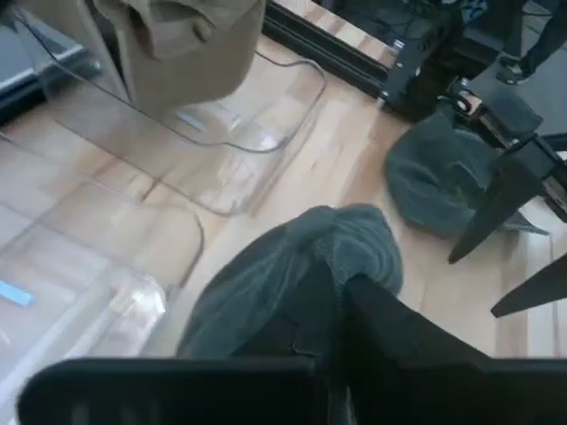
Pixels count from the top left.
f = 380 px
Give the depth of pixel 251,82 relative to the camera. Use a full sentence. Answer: From where the picture was taken, pixel 251,82 is about 0.533 m away.
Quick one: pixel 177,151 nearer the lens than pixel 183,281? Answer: No.
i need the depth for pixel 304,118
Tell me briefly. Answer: Pixel 304,118 sits 0.523 m from the camera.
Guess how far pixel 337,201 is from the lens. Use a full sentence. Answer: As far as I can tell, pixel 337,201 is 0.452 m from the camera.
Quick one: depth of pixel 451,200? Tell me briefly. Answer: The camera sees pixel 451,200 at a depth of 0.487 m.
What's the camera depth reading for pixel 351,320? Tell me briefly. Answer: Along the camera's viewing axis, pixel 351,320 is 0.083 m out.
